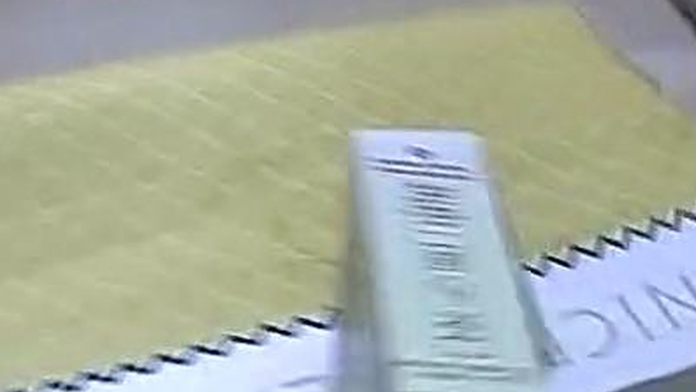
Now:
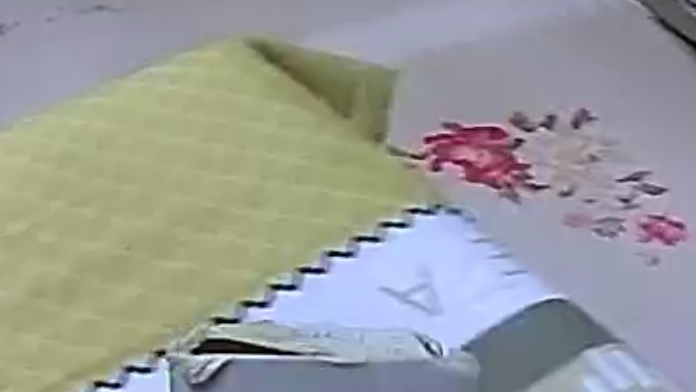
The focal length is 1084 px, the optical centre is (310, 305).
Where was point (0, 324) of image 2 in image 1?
hidden
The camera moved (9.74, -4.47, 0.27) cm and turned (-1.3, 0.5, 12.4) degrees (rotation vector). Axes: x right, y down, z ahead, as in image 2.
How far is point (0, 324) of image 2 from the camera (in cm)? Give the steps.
Same point in image 1: hidden, so can't triangulate
Depth ≈ 31.7 cm
